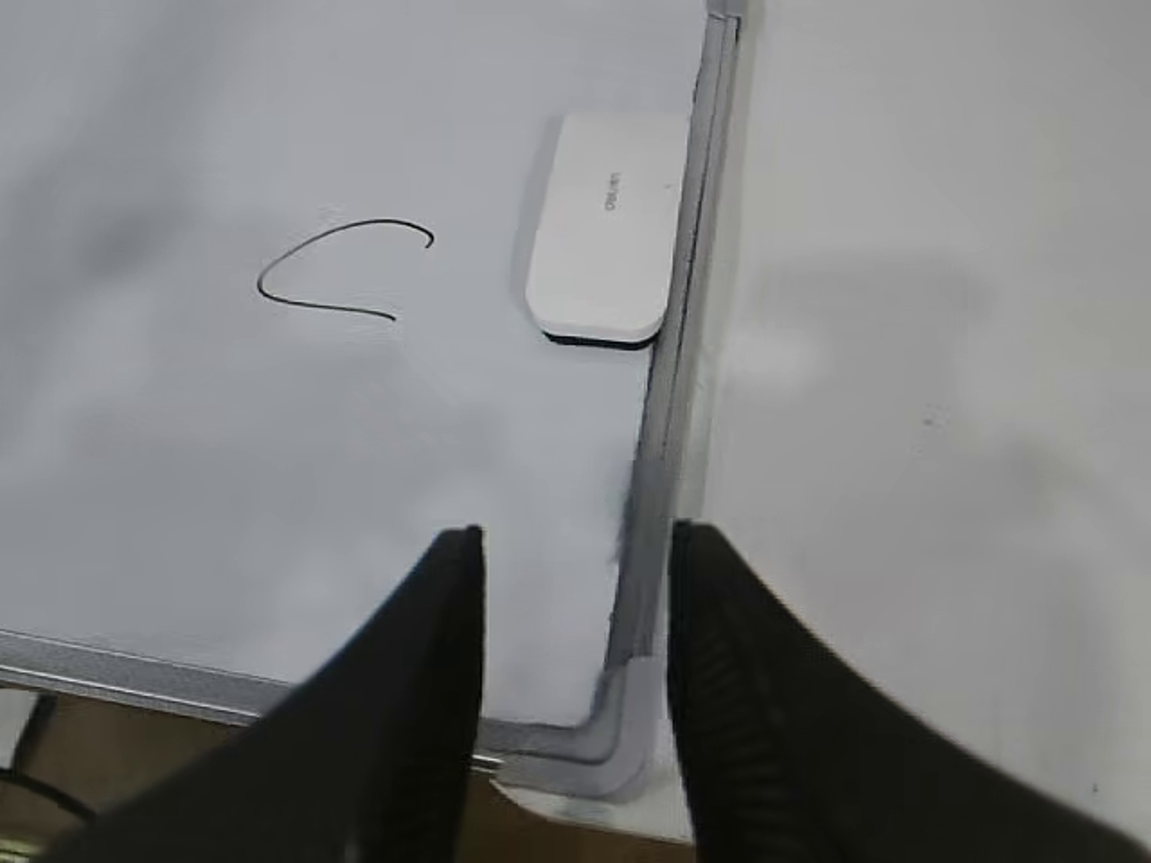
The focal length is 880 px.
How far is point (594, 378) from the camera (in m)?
0.382
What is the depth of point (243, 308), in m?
0.420
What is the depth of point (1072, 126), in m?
0.458
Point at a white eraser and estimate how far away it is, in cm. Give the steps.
Position in the image: (605, 234)
Opposite edges: (542, 218), (674, 234)
Size in pixels = sqrt((674 - 542)^2 + (234 - 218)^2) = 133 px
Real size ≈ 6.0 cm
Distance from the camera = focal length * real size / size in pixels = 880 * 6.0 / 133 = 39.7 cm
